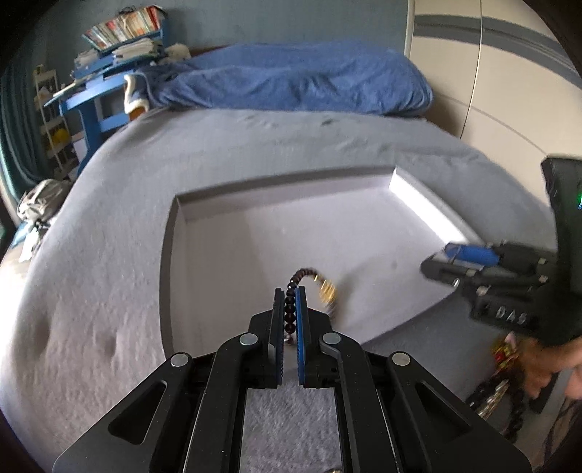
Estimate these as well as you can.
Work out how far the point at (232, 148) is from the camera's viewpoint. Report lengths in metres.
0.400 metres
How far back from the lens is the point at (446, 198)? Report lengths in metres.
0.310 metres
In this image, is the point at (120, 199) over 0.4 metres away from the camera? Write 1 for yes and 0 for no.
0
The point at (433, 78) is how far from the camera? Report lengths in metres.
1.128 metres
Check: the point at (317, 205) nearer than 0.3 metres to camera? Write 1 for yes and 0 for no.
1
The point at (473, 227) and the point at (156, 269): which one is nearer to the camera?
the point at (156, 269)
Taking depth into account, what's the distance between the point at (446, 198) and the point at (156, 269)? Report lengths in metres.
0.422 metres
